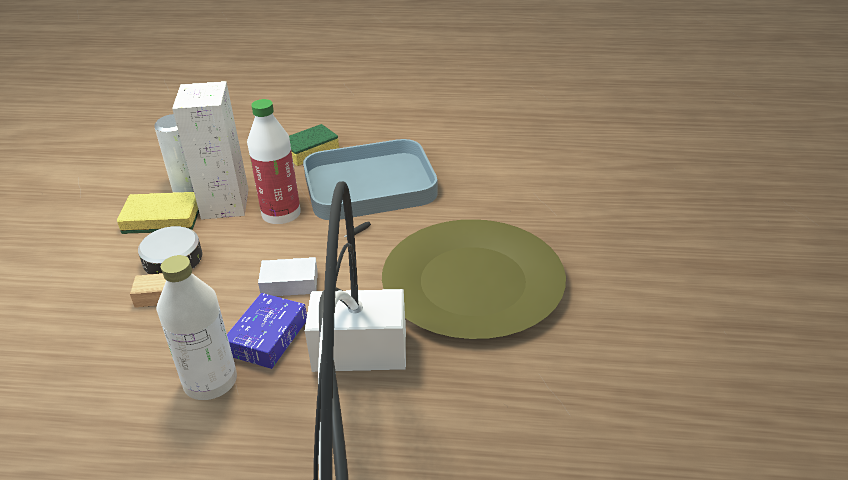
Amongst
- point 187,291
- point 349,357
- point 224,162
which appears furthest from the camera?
point 224,162

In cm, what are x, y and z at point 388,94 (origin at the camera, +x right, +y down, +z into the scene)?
(-7.2, -29.5, 149.1)

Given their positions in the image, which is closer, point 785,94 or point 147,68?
point 785,94

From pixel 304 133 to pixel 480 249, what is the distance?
427 millimetres

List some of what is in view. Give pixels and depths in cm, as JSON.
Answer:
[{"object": "can", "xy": [169, 246], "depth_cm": 105.2}, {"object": "tray", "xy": [371, 177], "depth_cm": 124.1}]

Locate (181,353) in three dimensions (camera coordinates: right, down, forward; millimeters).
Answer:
(-272, 127, 825)

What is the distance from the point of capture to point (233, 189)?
1.135 meters

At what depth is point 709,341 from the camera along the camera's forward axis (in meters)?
0.926

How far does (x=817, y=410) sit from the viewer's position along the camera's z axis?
836 millimetres

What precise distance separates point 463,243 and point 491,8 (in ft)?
3.192

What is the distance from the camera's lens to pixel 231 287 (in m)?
1.031

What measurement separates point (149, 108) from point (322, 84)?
1.142ft

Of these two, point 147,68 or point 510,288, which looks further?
point 147,68

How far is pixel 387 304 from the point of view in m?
0.886

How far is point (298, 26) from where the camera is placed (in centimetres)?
179.2

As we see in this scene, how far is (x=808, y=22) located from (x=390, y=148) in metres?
1.113

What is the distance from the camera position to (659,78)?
1516 millimetres

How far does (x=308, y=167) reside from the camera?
4.118 ft
